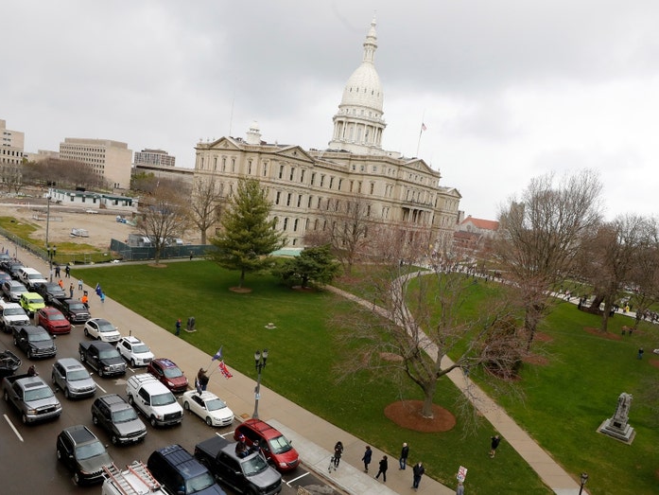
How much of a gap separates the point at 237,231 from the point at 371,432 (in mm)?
27224

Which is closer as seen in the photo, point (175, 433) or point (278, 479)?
point (278, 479)

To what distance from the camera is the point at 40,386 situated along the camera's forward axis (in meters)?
19.2

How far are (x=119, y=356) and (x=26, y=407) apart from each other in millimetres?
6745

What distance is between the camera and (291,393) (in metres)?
24.7

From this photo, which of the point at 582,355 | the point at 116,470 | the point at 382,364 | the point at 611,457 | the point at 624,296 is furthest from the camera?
the point at 624,296

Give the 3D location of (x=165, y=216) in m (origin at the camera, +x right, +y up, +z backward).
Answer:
(-18.15, 3.47, -51.55)

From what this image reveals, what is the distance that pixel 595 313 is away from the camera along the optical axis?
5504 centimetres

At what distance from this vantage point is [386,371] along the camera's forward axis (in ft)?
83.9

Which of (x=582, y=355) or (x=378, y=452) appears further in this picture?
(x=582, y=355)

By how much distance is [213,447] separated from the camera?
682 inches

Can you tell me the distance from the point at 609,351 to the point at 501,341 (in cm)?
2299

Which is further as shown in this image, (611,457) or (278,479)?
(611,457)

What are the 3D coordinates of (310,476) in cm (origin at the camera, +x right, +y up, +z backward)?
(-72, -870, -1772)

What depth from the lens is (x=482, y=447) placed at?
21079mm

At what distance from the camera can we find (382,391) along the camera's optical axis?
2625 cm

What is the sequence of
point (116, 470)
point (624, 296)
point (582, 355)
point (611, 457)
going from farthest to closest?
point (624, 296)
point (582, 355)
point (611, 457)
point (116, 470)

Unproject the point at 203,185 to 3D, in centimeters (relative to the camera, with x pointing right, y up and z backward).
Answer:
(-2107, 1046, -7784)

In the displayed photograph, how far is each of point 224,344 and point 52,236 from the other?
1826 inches

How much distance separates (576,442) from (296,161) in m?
63.1

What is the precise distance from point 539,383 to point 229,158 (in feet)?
204

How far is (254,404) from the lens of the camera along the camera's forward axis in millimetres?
22688

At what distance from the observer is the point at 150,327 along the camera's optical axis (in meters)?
32.5
